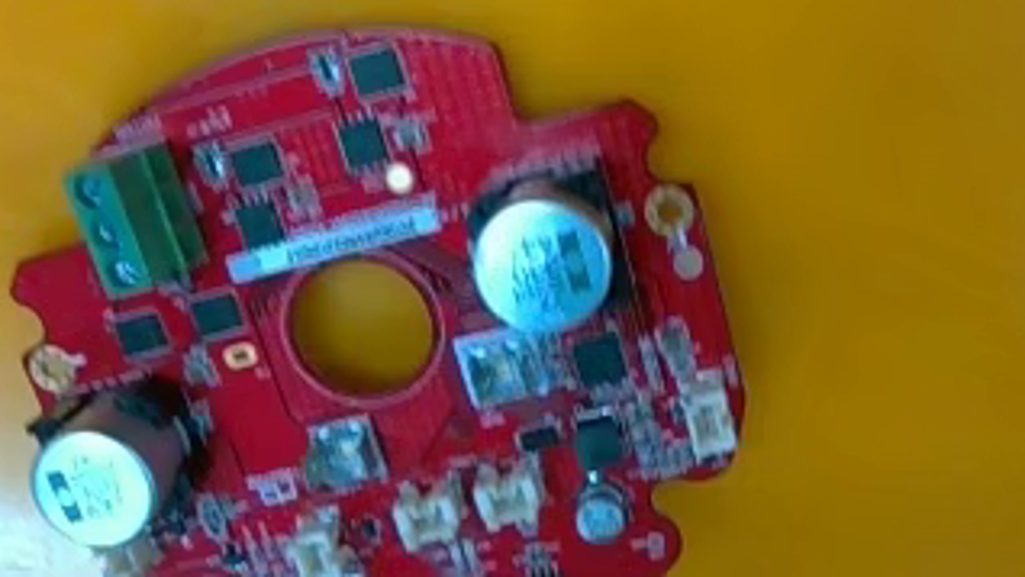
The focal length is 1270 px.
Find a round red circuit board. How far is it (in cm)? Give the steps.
Position in the image: (375, 352)
Edge pixels: (38, 393), (724, 318)
Apparent span = sqrt((724 - 38)**2 + (393 - 318)**2) = 690 px
True span ~ 9.1 cm
Depth = focal length * true span / apparent span = 1270 * 9.1 / 690 = 16.7 cm
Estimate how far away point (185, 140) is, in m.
0.156
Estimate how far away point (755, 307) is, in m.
0.172
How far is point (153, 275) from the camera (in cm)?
14.9
